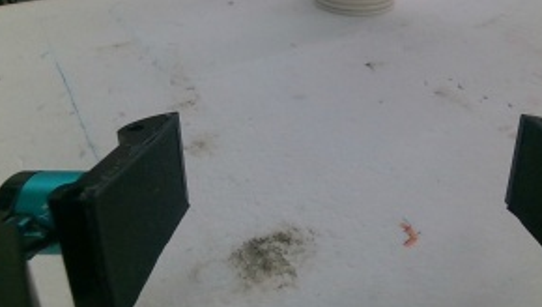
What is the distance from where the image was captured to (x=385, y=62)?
0.867 feet

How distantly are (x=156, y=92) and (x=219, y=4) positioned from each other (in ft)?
0.49

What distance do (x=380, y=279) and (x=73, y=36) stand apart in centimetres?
28.2

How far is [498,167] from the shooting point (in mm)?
180

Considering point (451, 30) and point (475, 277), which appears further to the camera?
point (451, 30)

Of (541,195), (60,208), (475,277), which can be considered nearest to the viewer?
(60,208)

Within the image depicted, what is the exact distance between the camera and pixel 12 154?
0.20 meters

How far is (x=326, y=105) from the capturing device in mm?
225

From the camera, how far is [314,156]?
0.19 m

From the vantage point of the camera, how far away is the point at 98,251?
7.0 centimetres

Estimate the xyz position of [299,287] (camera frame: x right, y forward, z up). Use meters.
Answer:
(0.010, 0.137, -0.044)

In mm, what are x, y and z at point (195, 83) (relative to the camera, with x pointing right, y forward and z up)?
(-45, 250, 43)

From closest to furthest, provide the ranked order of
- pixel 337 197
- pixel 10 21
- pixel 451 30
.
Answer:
pixel 337 197 < pixel 451 30 < pixel 10 21

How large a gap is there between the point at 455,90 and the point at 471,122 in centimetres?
3.5

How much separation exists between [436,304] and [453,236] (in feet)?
0.10

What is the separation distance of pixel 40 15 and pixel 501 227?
36.8 cm

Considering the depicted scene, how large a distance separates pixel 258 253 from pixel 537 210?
9.2 centimetres

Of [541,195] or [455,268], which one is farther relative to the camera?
[455,268]

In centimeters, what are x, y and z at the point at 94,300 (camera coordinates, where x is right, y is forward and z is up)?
(-3.0, 7.3, -2.5)

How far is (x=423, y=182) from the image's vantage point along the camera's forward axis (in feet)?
0.57

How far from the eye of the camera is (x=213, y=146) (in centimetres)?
19.9

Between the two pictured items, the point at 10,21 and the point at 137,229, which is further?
the point at 10,21

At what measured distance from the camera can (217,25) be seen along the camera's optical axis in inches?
12.53
